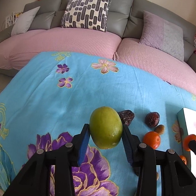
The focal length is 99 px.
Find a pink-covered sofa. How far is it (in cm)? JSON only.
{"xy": [70, 42], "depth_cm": 40.7}
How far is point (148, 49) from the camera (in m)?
0.505
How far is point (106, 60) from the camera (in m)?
0.323
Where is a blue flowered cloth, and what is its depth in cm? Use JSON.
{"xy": [55, 103], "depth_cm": 19.4}
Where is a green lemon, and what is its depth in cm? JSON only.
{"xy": [105, 129], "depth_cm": 9.4}
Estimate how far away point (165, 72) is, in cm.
37.7
